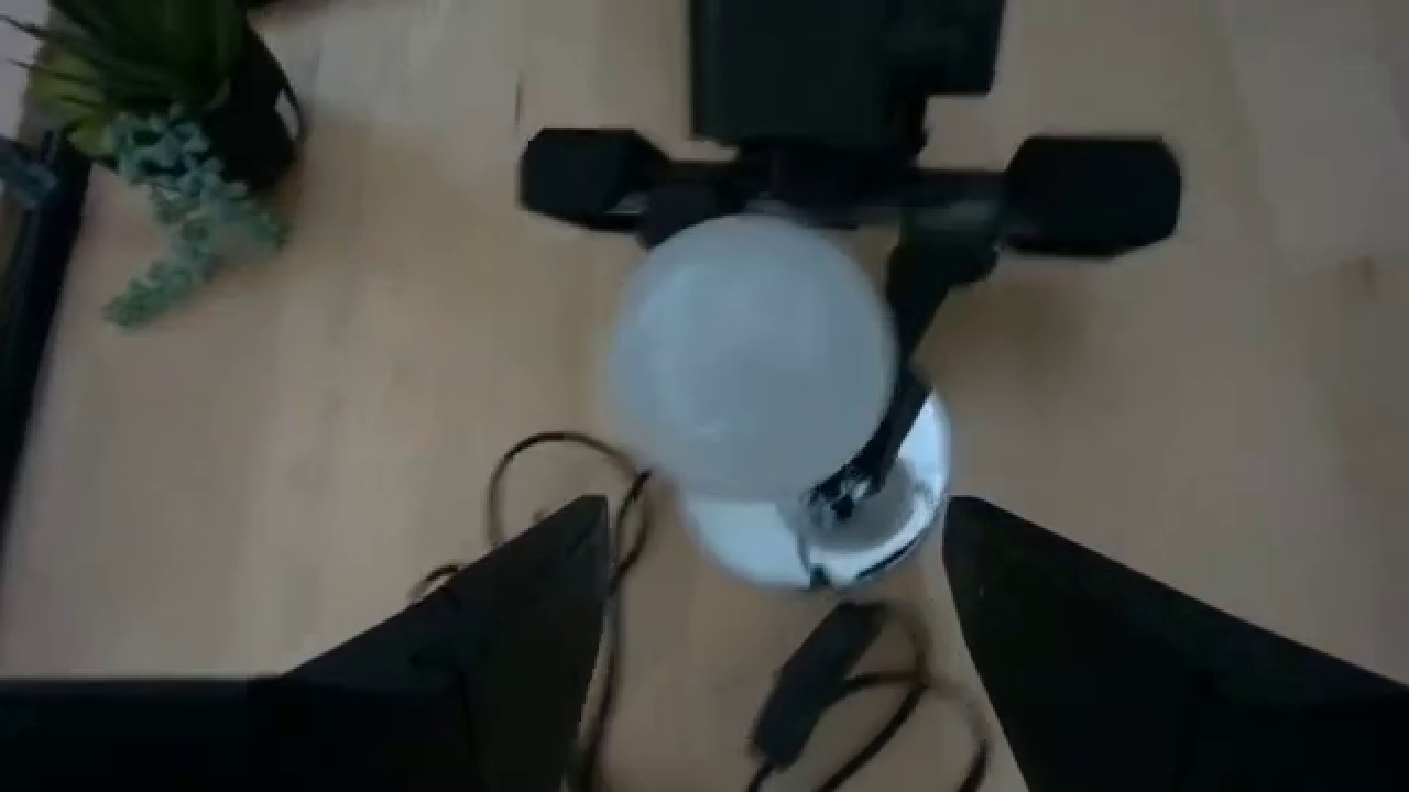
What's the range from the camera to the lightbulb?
approx. 13.0 cm
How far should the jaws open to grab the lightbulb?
approx. 5.4 cm
